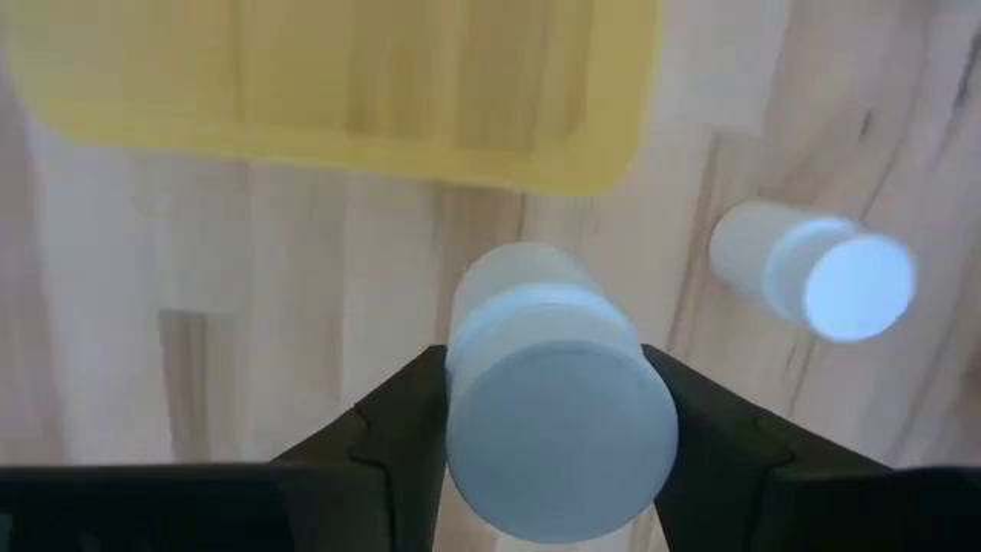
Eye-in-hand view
What's the distance from my viewpoint to the white bottle located at <552, 391>? Give it in cm. roughly 7.7 cm
